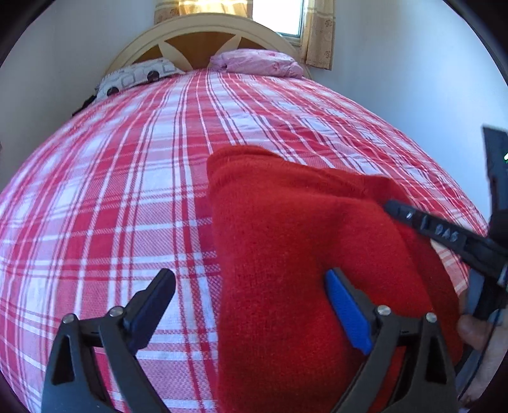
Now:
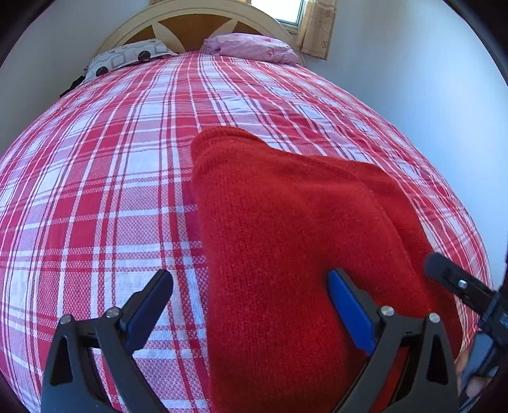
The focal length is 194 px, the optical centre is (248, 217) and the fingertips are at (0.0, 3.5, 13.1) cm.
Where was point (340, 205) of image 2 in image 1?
[349, 212]
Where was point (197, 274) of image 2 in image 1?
[209, 282]
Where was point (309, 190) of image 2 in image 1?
[319, 198]
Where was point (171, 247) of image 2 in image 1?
[185, 257]
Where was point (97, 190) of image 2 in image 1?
[114, 205]
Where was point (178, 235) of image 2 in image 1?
[191, 247]
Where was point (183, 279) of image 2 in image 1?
[196, 287]
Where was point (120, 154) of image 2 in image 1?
[135, 172]
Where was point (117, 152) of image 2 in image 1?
[132, 171]
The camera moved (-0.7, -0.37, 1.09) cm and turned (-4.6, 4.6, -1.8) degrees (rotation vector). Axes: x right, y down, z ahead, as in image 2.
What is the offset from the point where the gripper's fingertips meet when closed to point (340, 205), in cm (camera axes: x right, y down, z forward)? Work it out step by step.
Same point in image 1: (349, 212)
Lens distortion: too large to triangulate
Depth ≈ 13.6 cm
Right of the camera ≈ 7.0 cm
Down from the camera ≈ -0.9 cm
From the fingertips = (right, down, depth) - fingertips = (7.0, -0.9, 13.6) - (0.0, 3.5, 13.1) = (7.0, -4.4, 0.5) cm
Between the fingers? no
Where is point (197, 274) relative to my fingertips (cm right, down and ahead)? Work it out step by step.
Same point in image 1: (209, 282)
Lens distortion: small
Corrected for the turn = (209, 282) rotated by (4.6, -4.6, 1.8) degrees = (192, 265)
Shift in y = 265 - 274 = -9 px, too small to triangulate
Depth ≈ 14.5 cm
Right of the camera ≈ -4.0 cm
Down from the camera ≈ 4.6 cm
From the fingertips = (right, down, depth) - fingertips = (-4.0, 4.6, 14.5) - (0.0, 3.5, 13.1) = (-4.0, 1.1, 1.4) cm
Between the fingers? maybe
